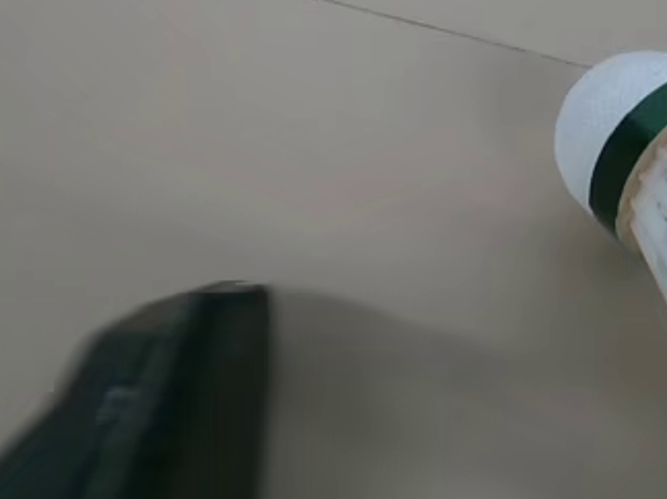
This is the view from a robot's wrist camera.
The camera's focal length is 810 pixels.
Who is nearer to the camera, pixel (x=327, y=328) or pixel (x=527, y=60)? pixel (x=327, y=328)
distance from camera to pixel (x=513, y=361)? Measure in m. 0.097
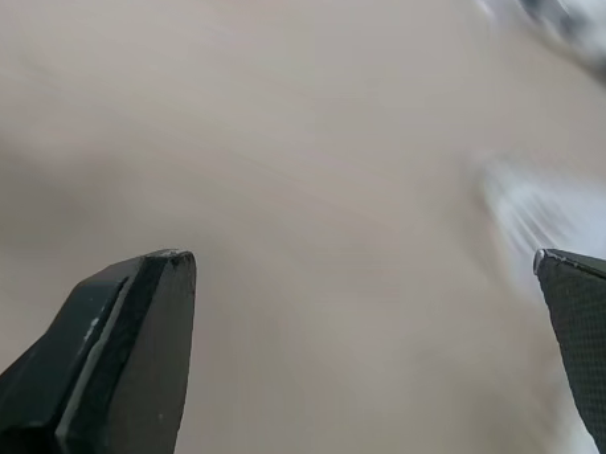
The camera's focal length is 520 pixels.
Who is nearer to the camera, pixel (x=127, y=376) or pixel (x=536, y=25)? pixel (x=127, y=376)
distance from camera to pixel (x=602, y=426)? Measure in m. 0.079
